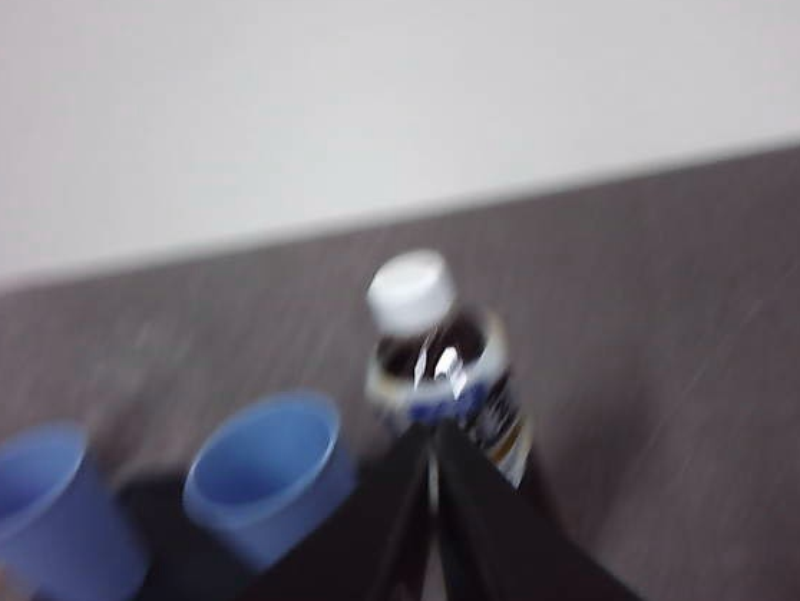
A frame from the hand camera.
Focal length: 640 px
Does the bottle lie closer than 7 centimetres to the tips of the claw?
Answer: No.
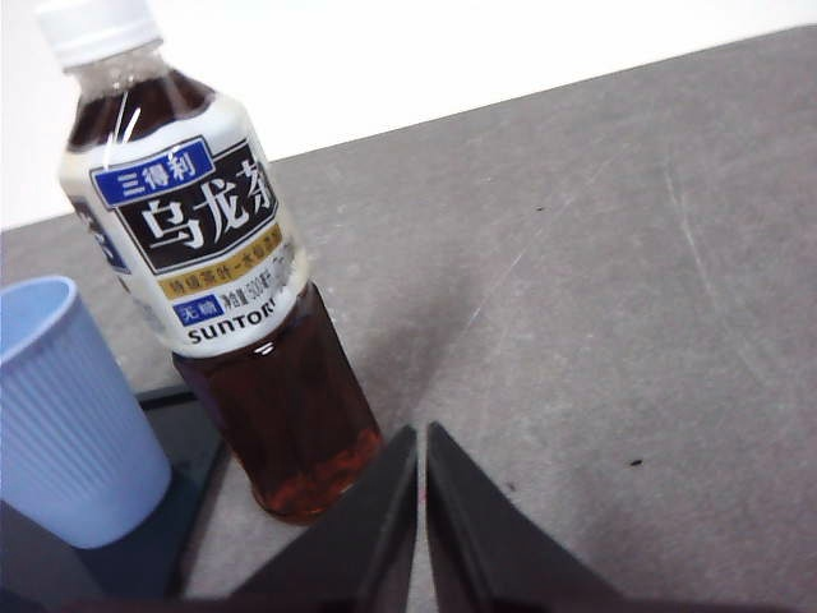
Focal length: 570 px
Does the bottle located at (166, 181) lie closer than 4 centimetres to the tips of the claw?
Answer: No.
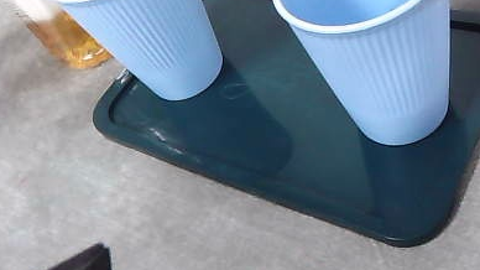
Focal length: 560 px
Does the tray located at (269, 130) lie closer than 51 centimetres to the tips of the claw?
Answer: Yes.
